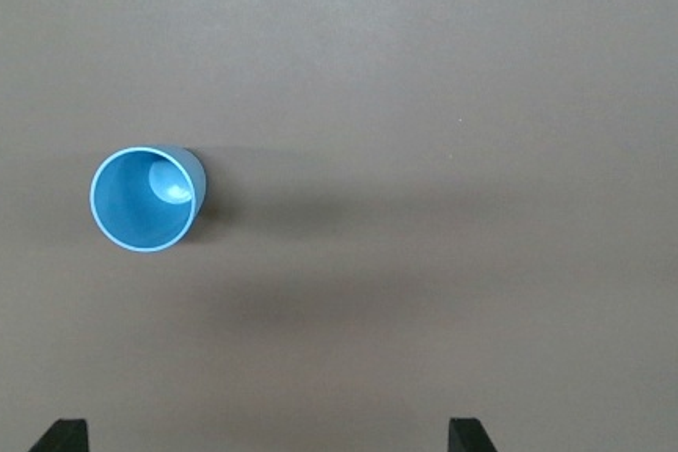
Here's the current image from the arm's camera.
Prompt: from the fingertips, is the blue cup under 20 cm away
Write 1 for yes and 0 for no.
Response: 0

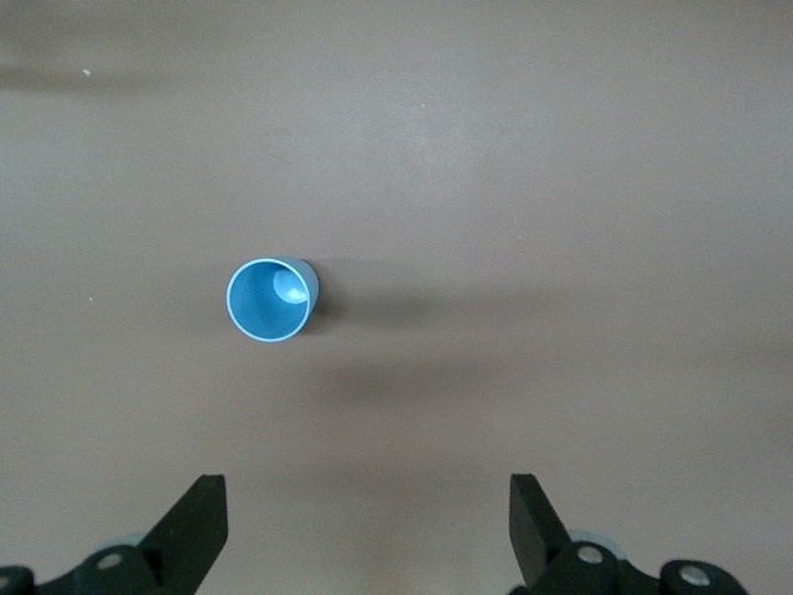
Prompt: from the fingertips, is the blue cup under 26 cm away
Write 1 for yes and 0 for no.
Response: 0

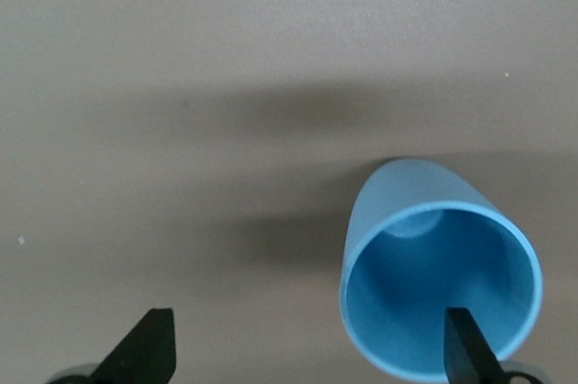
Prompt: from the fingertips, is the blue cup under 8 cm away
Write 1 for yes and 0 for no.
Response: 0

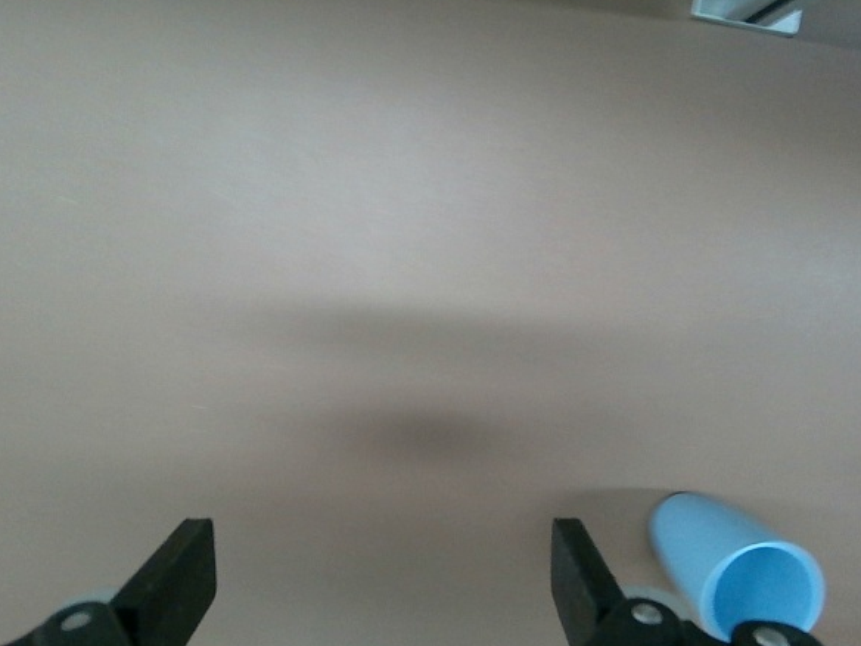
Prompt: from the fingertips, is the blue cup under 23 cm away
Write 1 for yes and 0 for no.
Response: 0

